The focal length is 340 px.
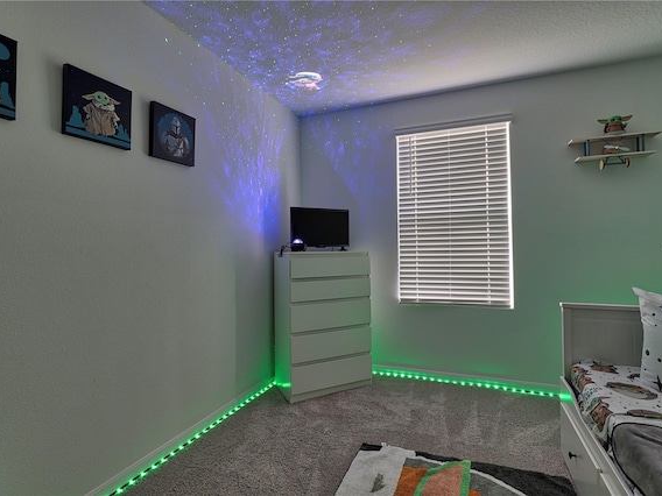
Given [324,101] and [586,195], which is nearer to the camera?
[586,195]

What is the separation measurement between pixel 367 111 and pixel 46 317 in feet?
9.11

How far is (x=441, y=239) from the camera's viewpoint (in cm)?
294

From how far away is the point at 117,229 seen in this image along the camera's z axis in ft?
5.45

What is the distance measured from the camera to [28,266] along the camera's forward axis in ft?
4.38

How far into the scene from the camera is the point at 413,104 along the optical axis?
9.84 feet

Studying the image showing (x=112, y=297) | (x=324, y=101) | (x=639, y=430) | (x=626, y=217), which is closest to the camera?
(x=639, y=430)

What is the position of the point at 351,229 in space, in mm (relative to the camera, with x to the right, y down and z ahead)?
(192, -169, 3212)

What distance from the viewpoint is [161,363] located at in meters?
1.88

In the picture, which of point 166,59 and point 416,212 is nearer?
point 166,59

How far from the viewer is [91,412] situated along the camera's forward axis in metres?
1.53

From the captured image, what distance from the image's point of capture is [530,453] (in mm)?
1841

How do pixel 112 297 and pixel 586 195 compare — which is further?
pixel 586 195

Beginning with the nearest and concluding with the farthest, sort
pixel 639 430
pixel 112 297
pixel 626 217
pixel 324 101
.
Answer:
pixel 639 430, pixel 112 297, pixel 626 217, pixel 324 101

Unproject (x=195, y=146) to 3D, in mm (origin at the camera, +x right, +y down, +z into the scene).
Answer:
(-845, -635, 2134)

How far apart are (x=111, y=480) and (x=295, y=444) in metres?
0.90

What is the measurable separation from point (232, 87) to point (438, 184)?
181 cm

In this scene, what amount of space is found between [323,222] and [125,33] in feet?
5.88

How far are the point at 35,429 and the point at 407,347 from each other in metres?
2.49

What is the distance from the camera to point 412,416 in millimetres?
2277

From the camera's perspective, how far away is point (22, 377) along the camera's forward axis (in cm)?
131

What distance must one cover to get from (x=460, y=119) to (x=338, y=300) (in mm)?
1800

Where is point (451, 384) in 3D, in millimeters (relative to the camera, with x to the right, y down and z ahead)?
(986, 1119, 2791)
